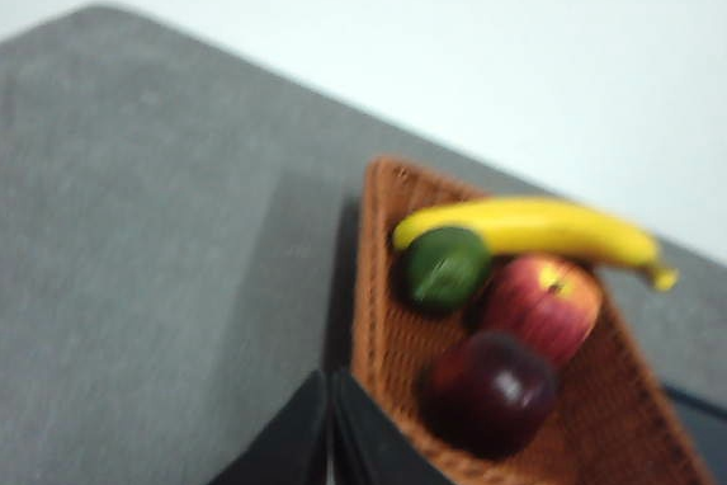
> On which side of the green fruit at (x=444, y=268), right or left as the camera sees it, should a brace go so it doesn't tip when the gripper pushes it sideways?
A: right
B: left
A: right
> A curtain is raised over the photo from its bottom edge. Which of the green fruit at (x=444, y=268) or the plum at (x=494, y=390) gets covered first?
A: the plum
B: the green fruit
A: the plum
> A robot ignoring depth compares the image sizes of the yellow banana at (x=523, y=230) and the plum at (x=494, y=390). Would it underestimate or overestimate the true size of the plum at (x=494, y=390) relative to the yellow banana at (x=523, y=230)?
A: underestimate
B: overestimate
B: overestimate
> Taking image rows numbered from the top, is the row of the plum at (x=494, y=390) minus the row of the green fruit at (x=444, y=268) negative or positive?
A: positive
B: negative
A: positive
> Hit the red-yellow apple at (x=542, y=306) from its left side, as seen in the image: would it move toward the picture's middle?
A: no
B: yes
A: no
